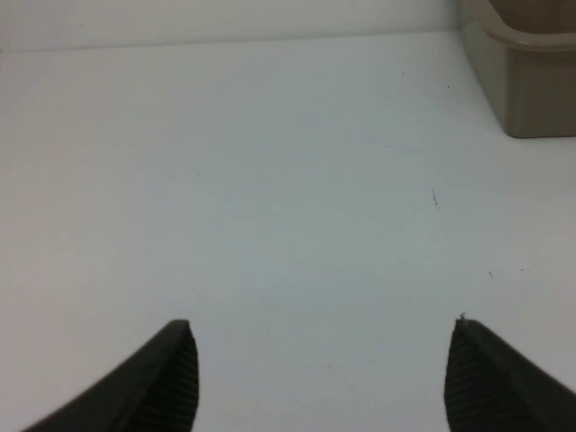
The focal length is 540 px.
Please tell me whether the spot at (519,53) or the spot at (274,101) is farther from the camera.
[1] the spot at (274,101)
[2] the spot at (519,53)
1
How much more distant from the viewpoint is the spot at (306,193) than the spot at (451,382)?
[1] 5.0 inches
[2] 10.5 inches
2
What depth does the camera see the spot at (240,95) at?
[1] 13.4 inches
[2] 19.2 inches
2
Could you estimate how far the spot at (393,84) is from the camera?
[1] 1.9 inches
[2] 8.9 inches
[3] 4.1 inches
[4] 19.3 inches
4
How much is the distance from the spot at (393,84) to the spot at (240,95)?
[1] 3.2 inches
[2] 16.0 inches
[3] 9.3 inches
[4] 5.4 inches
4
